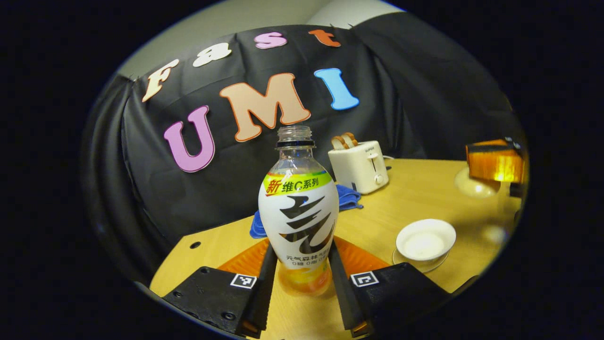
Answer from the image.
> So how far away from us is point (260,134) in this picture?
626 millimeters
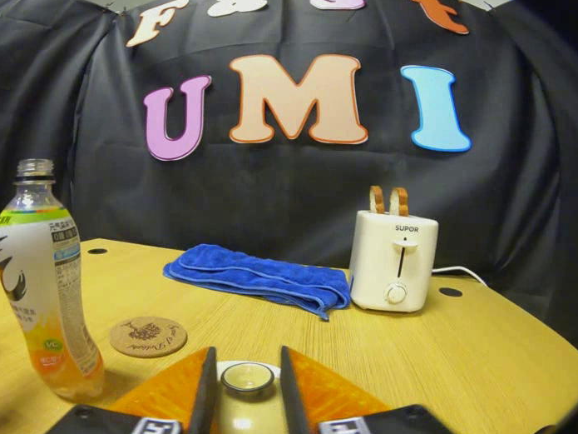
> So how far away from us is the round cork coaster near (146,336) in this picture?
240 millimeters
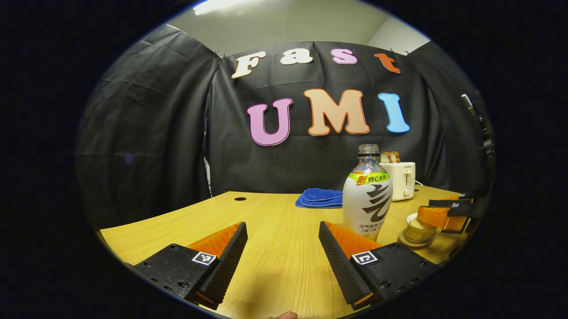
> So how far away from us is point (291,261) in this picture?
184 millimeters
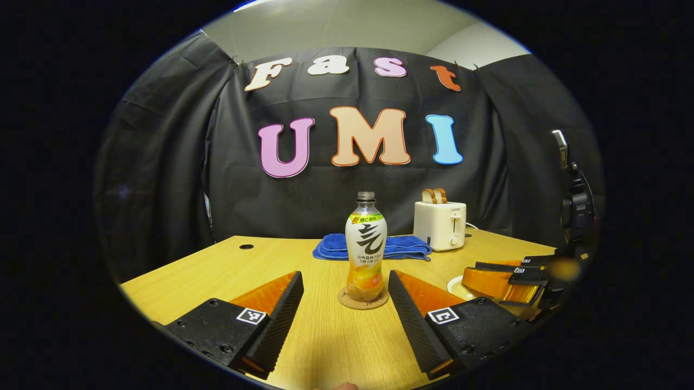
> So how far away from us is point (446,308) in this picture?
66 millimeters
